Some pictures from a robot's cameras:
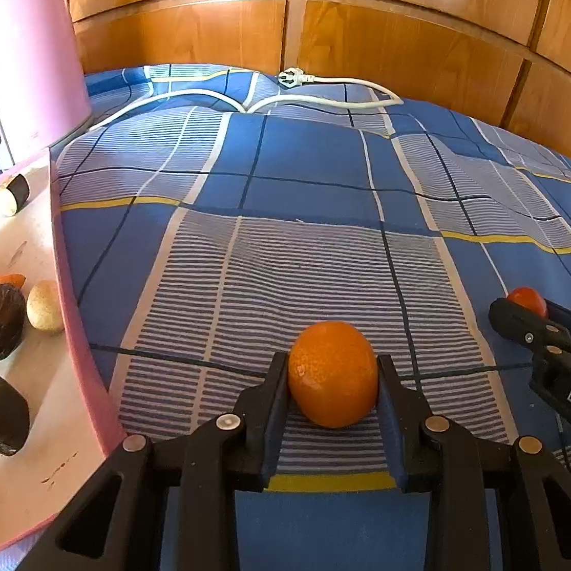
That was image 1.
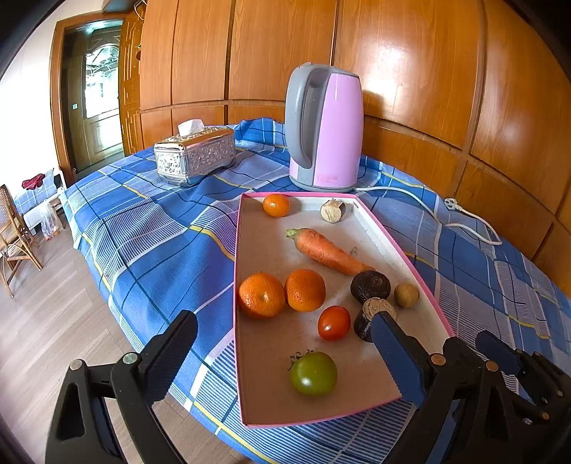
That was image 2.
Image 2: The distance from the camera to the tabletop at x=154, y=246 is 25.7 cm.
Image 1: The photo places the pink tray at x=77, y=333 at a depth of 9.7 cm.
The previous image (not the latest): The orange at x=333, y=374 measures 3.2 cm across.
